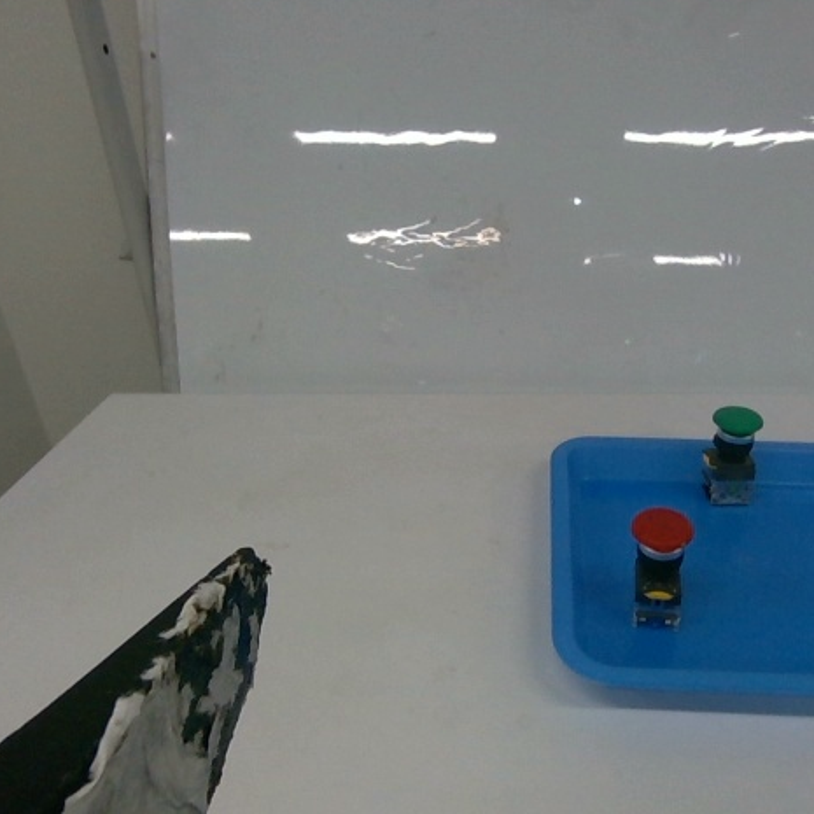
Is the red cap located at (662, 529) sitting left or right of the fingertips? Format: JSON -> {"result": "right"}
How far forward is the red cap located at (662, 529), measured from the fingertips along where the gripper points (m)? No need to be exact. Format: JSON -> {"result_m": 0.25}
